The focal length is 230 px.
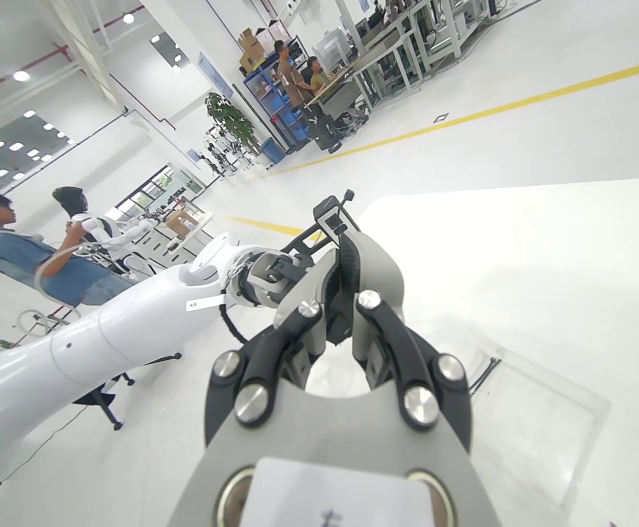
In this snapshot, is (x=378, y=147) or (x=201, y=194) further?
(x=201, y=194)

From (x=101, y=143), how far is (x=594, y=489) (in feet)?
25.914

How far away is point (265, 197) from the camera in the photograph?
3.952 m

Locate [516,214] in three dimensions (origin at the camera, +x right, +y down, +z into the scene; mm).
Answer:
(299, -54, 374)

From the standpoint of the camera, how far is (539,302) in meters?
0.273

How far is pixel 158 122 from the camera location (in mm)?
5553

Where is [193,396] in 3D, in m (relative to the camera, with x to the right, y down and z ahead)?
(-1.159, 1.201, 1.772)

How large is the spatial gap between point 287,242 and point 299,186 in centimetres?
132.3

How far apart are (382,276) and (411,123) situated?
3.023m

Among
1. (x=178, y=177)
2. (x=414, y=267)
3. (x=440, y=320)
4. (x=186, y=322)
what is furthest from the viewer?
(x=178, y=177)

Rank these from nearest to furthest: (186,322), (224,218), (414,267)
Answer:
(186,322) → (414,267) → (224,218)

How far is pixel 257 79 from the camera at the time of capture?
4.228 meters

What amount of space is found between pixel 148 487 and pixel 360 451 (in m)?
2.411

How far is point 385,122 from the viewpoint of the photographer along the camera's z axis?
10.260ft

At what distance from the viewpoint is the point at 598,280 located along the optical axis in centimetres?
25.8

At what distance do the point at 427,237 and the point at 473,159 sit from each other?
5.040 ft

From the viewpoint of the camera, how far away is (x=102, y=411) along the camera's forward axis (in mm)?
2379

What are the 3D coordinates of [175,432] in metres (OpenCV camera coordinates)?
(-1.196, 1.363, 1.628)

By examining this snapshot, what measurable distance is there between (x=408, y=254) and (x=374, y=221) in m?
0.166

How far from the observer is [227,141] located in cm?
574.9

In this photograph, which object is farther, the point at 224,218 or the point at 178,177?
the point at 178,177

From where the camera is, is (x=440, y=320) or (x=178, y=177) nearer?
(x=440, y=320)

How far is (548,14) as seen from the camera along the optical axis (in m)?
2.387
